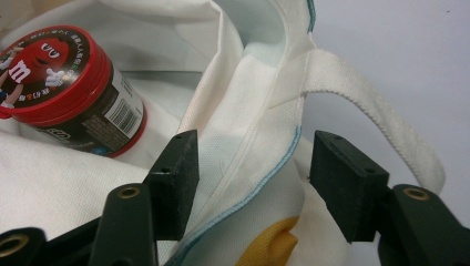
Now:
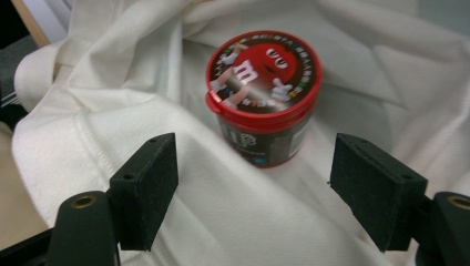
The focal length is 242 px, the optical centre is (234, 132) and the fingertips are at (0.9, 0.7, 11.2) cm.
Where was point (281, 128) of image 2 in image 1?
[73, 112]
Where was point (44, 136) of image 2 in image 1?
out of view
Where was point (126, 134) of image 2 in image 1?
out of view
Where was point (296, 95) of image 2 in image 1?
[69, 78]
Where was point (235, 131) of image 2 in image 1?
[41, 130]
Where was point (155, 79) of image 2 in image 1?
out of view
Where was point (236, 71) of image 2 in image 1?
[11, 73]
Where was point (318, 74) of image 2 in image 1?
[92, 54]
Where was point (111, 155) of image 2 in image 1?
out of view
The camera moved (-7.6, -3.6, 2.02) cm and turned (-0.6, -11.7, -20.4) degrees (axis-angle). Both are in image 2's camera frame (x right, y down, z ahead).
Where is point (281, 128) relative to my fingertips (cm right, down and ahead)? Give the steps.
Same point in image 1: (73, 112)
Lens distortion: small
With the camera's turn undone = (73, 112) rotated by (0.6, 11.7, 20.4) degrees = (151, 70)
Disparity in x = 151 − 281 = -130 px
Pixels from centre = 151 − 234 = -83 px
Depth = (focal length × move right − pixels from centre × move ahead) ÷ disparity = (242 × (-7.6) − (-83) × 2.02) ÷ (-130) = (-1839.2 − (-167.66)) ÷ (-130) = -1671.54 ÷ (-130) = 12.9 cm
Right of the camera = (x − centre x) × depth ÷ focal length = (281 − 234) × 12.9 ÷ 242 = 2.5 cm
Down from the camera = (y − centre y) × depth ÷ focal length = (128 − 132) × 12.9 ÷ 242 = -0.2 cm
Offset = (right, down, depth) − fingertips = (2.5, -0.2, 12.9) − (0.9, 0.7, 11.2) = (1.6, -0.9, 1.7) cm
If I closed now, would that point be between the fingertips? no
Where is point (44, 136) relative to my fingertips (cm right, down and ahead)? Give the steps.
Same point in image 1: out of view, so can't triangulate
Depth ≈ 12.7 cm
Right of the camera = (x − centre x) × depth ÷ focal length = (44 − 234) × 12.7 ÷ 242 = -10.0 cm
Down from the camera = (y − centre y) × depth ÷ focal length = (136 − 132) × 12.7 ÷ 242 = 0.2 cm
Offset = (right, down, depth) − fingertips = (-10.0, 0.2, 12.7) − (0.9, 0.7, 11.2) = (-10.9, -0.5, 1.5) cm
If I closed now, would that point be between the fingertips? no
